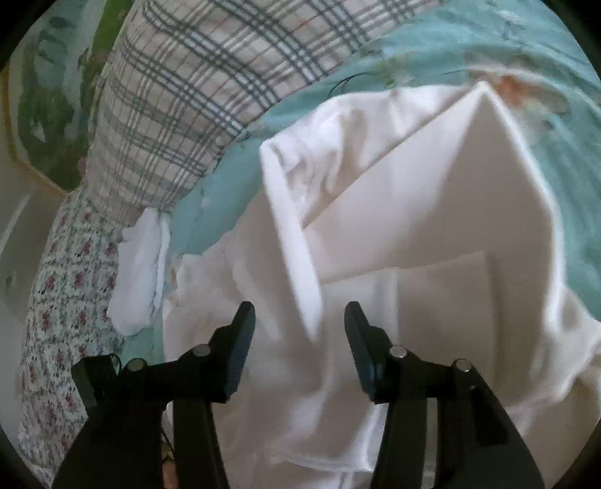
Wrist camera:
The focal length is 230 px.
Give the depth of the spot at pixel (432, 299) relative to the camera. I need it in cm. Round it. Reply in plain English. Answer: The spot at pixel (432, 299) appears at a camera distance of 11 centimeters.
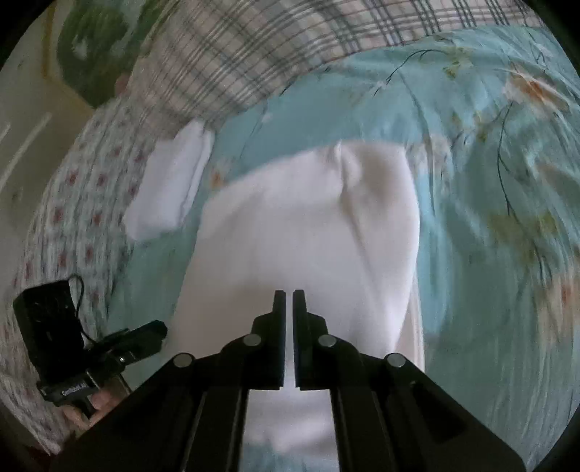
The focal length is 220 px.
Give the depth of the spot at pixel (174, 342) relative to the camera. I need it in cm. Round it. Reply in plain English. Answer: The spot at pixel (174, 342) appears at a camera distance of 20 centimeters.
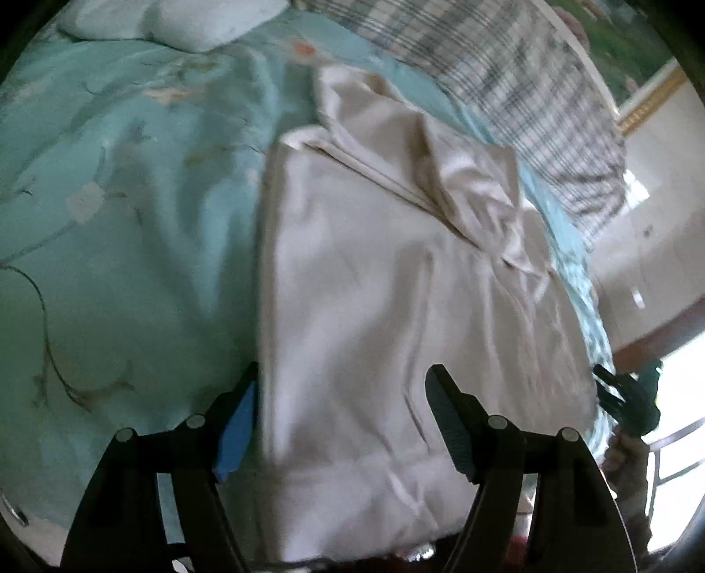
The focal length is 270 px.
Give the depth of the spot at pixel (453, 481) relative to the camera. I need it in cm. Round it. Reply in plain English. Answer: The spot at pixel (453, 481) appears at a camera distance of 14 centimeters.
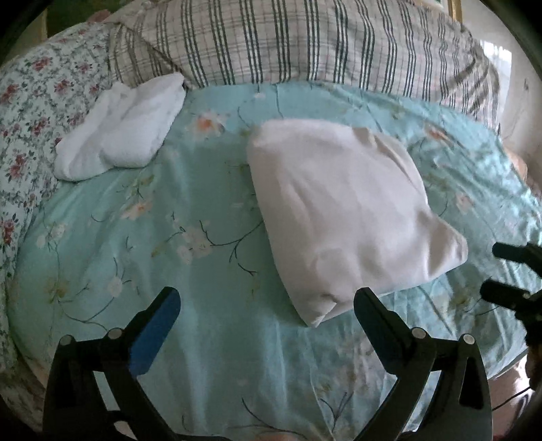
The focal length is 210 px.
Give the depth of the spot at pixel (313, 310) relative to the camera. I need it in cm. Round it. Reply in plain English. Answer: The spot at pixel (313, 310) appears at a camera distance of 18 centimeters.
